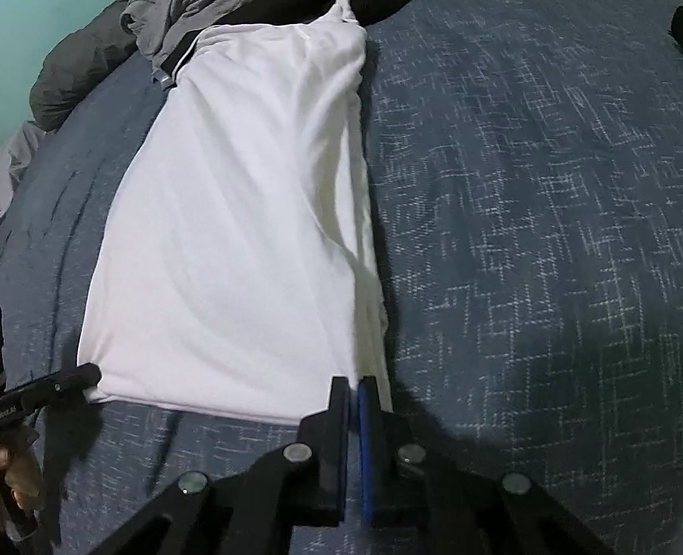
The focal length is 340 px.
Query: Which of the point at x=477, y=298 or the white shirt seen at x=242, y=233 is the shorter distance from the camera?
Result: the point at x=477, y=298
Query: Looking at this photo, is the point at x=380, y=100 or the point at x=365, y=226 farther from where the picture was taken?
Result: the point at x=380, y=100
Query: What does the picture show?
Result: Black gripper jaws hold the edge of a folded white garment lying on a dark blue-grey patterned cloth, with darker crumpled fabric behind it.
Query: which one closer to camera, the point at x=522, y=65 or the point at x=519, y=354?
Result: the point at x=519, y=354
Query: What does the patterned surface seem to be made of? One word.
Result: Fabric
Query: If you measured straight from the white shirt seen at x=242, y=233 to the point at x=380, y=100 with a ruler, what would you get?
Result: 11.9 cm
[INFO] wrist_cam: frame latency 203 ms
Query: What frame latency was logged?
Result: 203 ms
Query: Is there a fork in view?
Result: No, there is no fork in view.
